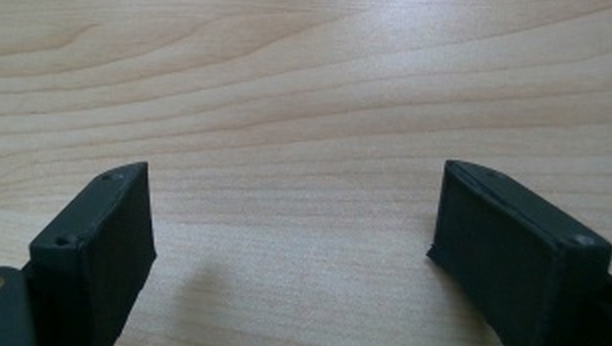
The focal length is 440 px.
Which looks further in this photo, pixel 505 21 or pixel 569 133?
pixel 505 21

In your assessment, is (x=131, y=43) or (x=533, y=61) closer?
(x=533, y=61)

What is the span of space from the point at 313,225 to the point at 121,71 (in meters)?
0.096

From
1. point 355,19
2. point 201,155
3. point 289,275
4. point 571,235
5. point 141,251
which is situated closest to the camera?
point 571,235

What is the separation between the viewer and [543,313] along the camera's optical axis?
67 millimetres

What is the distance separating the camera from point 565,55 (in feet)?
0.446

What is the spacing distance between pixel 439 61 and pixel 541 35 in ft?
0.105

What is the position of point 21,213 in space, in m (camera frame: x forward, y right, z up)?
(0.127, -0.089, -0.013)

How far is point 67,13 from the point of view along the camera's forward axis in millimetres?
178

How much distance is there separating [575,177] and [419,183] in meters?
0.037

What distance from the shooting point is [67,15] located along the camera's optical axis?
17.8 cm

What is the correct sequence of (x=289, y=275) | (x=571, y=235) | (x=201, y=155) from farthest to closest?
(x=201, y=155)
(x=289, y=275)
(x=571, y=235)

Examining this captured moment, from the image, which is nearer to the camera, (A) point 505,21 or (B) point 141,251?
(B) point 141,251

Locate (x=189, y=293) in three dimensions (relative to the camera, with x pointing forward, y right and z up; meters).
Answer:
(0.110, -0.030, -0.031)

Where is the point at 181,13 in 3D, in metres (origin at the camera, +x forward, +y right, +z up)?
(0.169, -0.050, 0.064)

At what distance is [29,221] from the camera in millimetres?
126

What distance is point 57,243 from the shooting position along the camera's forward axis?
63 mm

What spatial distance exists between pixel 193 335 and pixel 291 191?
45 millimetres

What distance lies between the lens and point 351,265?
0.361 feet

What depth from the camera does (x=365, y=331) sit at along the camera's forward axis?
10.2 centimetres

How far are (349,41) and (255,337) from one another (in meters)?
0.099

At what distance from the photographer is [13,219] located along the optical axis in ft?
0.415

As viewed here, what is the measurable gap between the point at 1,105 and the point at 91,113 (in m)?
0.041
